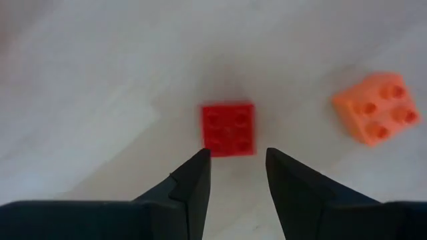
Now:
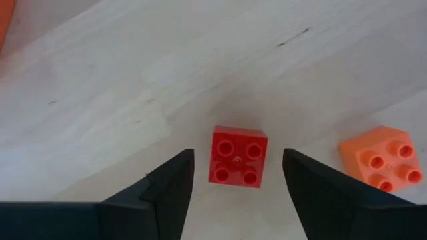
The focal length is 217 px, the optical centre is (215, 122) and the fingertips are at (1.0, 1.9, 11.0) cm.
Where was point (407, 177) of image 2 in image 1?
[403, 118]
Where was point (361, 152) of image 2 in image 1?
[354, 102]
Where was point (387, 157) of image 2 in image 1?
[381, 102]
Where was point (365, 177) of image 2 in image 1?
[361, 126]
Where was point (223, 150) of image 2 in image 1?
[211, 124]
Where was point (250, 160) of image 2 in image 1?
[240, 128]
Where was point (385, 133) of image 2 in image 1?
[377, 79]
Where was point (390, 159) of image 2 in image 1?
[384, 104]
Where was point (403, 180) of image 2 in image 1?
[399, 122]
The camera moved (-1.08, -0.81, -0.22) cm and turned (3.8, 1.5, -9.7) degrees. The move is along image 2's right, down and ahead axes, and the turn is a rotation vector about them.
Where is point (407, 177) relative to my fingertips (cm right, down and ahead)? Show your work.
In image 1: (403, 118)
Lens distortion: small
Without the rotation = (403, 118) rotated by (-3.8, -1.5, 9.7) degrees = (391, 163)
Parallax in x = 391 - 407 = -16 px
Pixels from centre = 391 - 215 = 176 px
Depth = (focal length · move right - pixels from centre · move ahead) / parallax = (217 · (-1.08) - 176 · (-0.22)) / (-16) = (-234.36 - (-38.72)) / (-16) = -195.64 / (-16) = 12.2 cm
Right of the camera ≈ 11.0 cm
Down from the camera ≈ 3.1 cm
From the fingertips = (right, down, depth) - fingertips = (11.0, 3.1, 12.2) - (1.0, 1.9, 11.0) = (10.0, 1.2, 1.2) cm
Between the fingers? no
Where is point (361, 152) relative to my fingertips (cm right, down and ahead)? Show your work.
In image 1: (354, 102)
Lens distortion: small
Without the rotation = (354, 102) rotated by (-3.8, -1.5, 9.7) degrees = (346, 139)
Parallax in x = 346 - 361 = -15 px
Pixels from centre = 346 - 215 = 131 px
Depth = (focal length · move right - pixels from centre · move ahead) / parallax = (217 · (-1.08) - 131 · (-0.22)) / (-15) = (-234.36 - (-28.82)) / (-15) = -205.54 / (-15) = 13.7 cm
Right of the camera ≈ 9.4 cm
Down from the camera ≈ 1.9 cm
From the fingertips = (right, down, depth) - fingertips = (9.4, 1.9, 13.7) - (1.0, 1.9, 11.0) = (8.4, 0.0, 2.7) cm
Between the fingers? no
